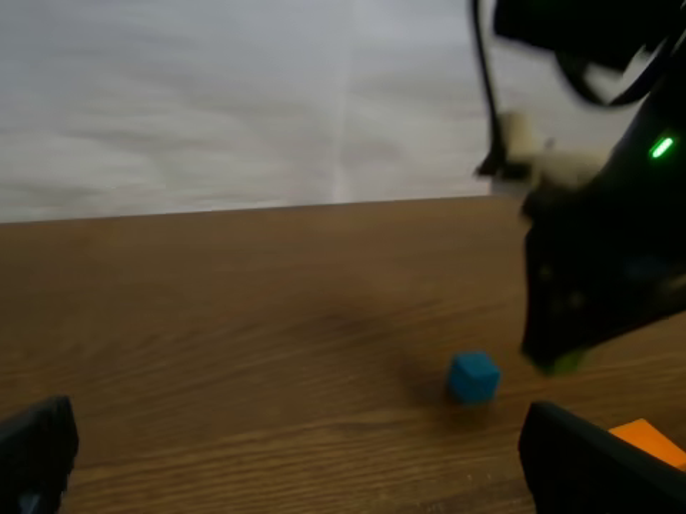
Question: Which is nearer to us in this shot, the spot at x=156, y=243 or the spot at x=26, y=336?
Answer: Looking at the spot at x=156, y=243 and the spot at x=26, y=336, the camera sits closer to the spot at x=26, y=336.

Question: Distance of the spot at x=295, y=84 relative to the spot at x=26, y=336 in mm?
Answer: Straight-line distance, the spot at x=26, y=336 to the spot at x=295, y=84: 421 mm.

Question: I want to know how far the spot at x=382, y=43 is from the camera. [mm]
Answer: The estimated depth of the spot at x=382, y=43 from the camera is 605 mm.

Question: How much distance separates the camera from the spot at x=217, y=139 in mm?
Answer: Measured from the camera, the spot at x=217, y=139 is 590 mm away.

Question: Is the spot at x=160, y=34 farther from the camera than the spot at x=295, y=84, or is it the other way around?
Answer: For the spot at x=160, y=34 versus the spot at x=295, y=84, the deeper object is the spot at x=295, y=84.

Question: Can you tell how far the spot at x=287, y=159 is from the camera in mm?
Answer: The range from the camera to the spot at x=287, y=159 is 639 mm.

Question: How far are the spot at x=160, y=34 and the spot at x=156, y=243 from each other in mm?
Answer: Between the spot at x=160, y=34 and the spot at x=156, y=243, the distance is 239 mm.

